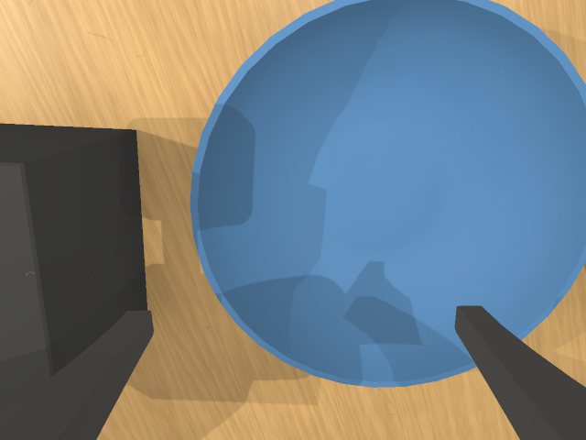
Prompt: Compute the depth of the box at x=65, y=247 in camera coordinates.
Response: Close to 14.4 centimetres.

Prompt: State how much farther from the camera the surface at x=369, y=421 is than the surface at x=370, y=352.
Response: 5.1 centimetres.

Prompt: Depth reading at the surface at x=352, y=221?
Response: 21.5 centimetres.

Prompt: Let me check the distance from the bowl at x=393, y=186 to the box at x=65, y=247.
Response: I get 14.3 centimetres.

